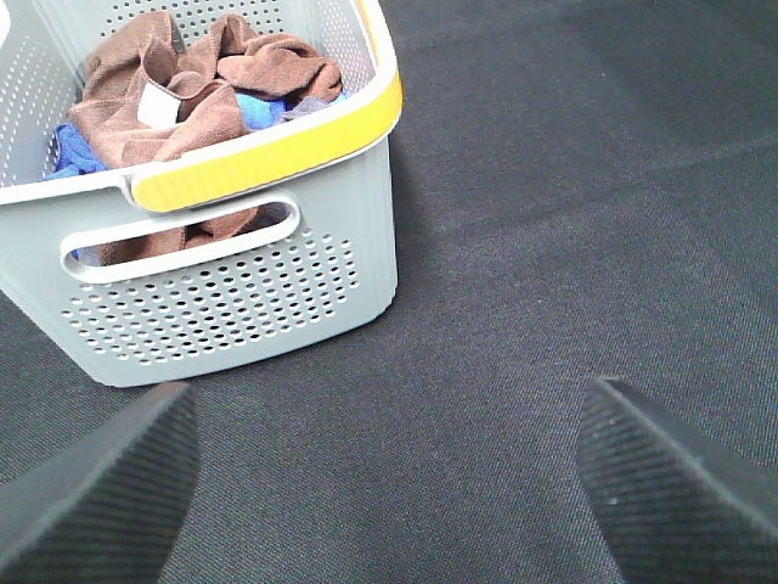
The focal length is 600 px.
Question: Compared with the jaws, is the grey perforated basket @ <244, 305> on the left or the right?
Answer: left

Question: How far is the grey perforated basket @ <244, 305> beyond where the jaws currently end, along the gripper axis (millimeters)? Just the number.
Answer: 241

